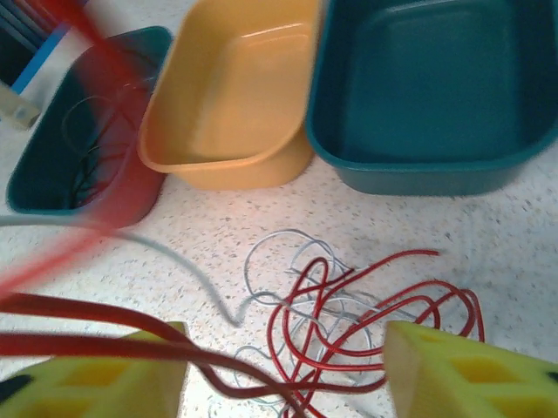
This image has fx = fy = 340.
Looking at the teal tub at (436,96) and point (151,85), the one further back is point (151,85).
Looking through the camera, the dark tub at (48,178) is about 397mm away.
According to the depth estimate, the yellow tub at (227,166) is 266mm from the camera.
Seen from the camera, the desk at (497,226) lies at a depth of 240mm.
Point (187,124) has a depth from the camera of 372mm.
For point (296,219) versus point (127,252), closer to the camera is point (296,219).
